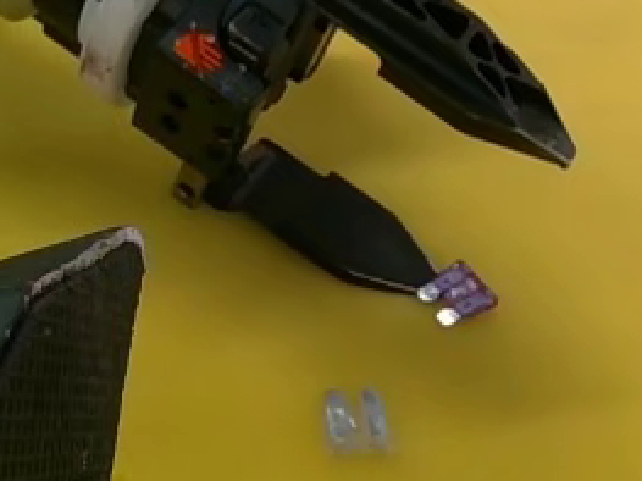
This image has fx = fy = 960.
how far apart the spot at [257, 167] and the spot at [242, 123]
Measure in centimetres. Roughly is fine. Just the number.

5

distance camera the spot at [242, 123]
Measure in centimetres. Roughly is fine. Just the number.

24

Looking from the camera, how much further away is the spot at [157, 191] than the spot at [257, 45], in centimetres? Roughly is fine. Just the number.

6

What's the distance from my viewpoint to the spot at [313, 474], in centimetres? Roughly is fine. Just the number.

24

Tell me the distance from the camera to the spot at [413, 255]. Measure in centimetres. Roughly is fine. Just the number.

29

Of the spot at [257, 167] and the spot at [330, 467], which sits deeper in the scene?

spot at [257, 167]

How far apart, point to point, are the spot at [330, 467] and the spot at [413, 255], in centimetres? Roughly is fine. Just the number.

7

